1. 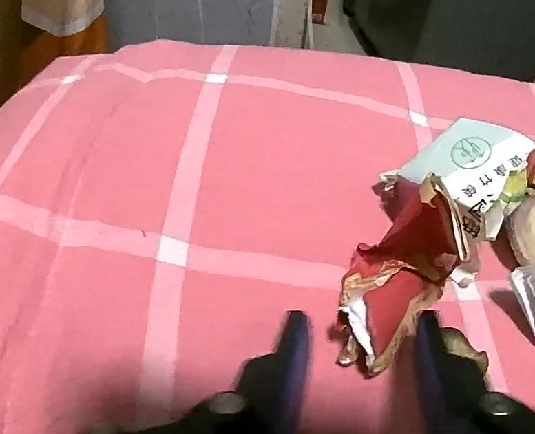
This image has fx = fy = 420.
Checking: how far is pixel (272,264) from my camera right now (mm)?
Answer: 138mm.
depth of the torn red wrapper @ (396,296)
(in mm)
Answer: 119mm.
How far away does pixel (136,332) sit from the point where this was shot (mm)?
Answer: 115mm.
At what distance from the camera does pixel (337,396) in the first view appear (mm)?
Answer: 111mm.
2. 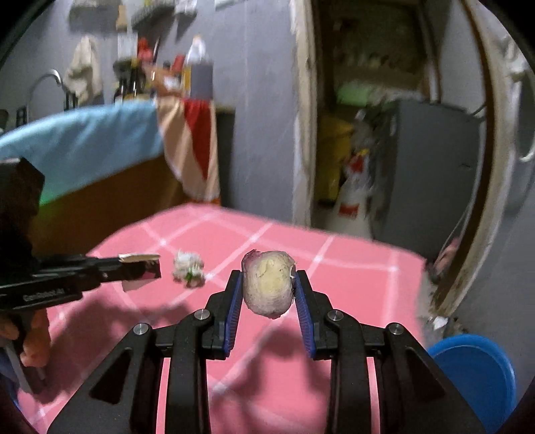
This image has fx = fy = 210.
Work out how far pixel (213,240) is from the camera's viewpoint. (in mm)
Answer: 316mm.
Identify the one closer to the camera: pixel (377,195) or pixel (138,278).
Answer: Pixel (138,278).
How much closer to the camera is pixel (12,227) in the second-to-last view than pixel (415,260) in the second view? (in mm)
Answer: 125mm.
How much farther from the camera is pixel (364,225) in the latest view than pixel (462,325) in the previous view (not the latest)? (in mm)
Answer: 1215mm.
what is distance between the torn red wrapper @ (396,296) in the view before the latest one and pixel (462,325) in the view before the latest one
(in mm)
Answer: 36mm.
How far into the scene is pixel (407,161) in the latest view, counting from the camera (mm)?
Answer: 733mm.
